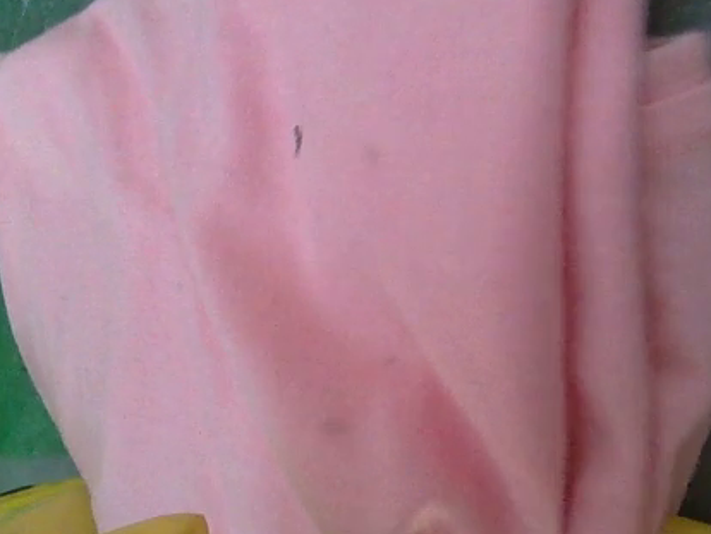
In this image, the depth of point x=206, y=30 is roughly 14.5 centimetres.
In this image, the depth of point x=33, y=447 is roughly 34.9 centimetres.
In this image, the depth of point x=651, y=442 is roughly 8.0 centimetres.
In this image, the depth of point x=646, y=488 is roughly 7.9 centimetres.
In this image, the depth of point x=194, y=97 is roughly 14.6 centimetres.
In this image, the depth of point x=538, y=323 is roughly 8.4 centimetres.
